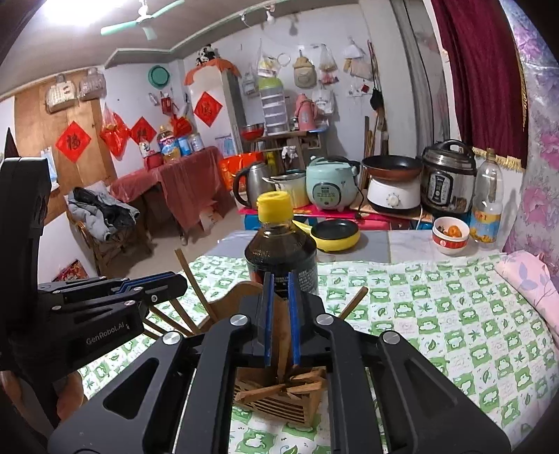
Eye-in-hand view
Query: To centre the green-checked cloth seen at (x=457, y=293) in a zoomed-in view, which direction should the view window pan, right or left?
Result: Right
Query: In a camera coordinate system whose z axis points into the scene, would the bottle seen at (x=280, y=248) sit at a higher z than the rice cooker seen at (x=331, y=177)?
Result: No
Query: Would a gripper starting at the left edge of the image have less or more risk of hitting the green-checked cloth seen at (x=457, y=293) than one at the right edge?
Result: Less
